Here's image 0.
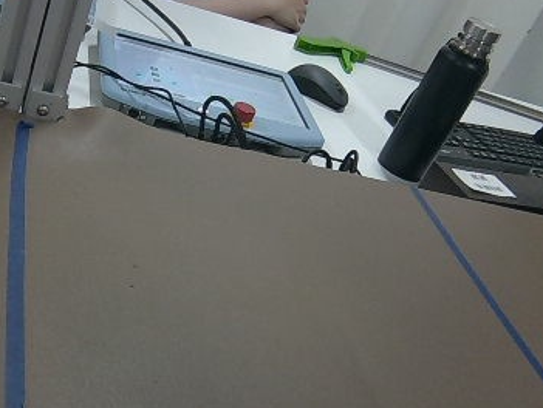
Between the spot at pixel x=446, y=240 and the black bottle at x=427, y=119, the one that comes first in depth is the spot at pixel x=446, y=240.
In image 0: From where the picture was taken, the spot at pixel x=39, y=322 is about 399 millimeters away.
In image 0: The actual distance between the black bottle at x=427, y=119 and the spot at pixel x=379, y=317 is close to 511 millimeters.
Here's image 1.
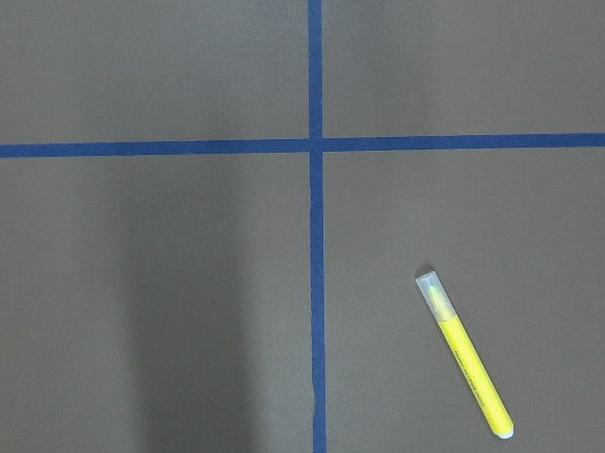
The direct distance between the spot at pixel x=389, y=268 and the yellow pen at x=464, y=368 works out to 92 millimeters.
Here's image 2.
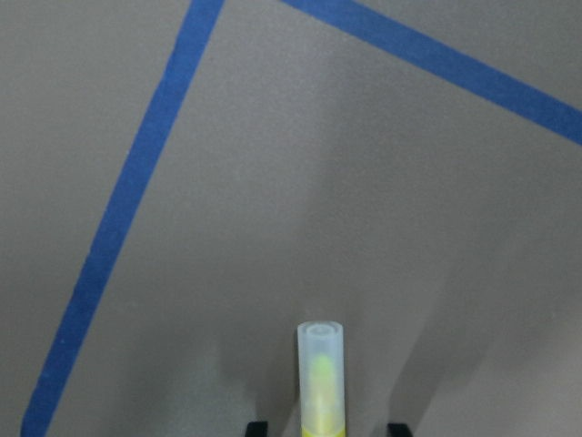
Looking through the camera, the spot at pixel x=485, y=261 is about 151 millimeters away.
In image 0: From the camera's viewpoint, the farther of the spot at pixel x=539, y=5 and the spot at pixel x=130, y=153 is the spot at pixel x=539, y=5.
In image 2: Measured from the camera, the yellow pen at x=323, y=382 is 147 millimeters away.
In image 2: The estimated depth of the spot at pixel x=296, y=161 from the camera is 146 millimeters.
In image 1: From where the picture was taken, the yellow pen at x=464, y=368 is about 361 millimeters away.
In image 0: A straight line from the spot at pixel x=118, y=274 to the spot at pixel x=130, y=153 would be 155 millimeters long.
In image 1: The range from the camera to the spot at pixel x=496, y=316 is 366 millimeters.
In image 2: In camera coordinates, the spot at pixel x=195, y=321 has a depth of 154 millimeters.
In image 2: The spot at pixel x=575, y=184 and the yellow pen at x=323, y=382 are 113 millimeters apart.
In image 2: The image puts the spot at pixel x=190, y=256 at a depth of 151 millimeters.
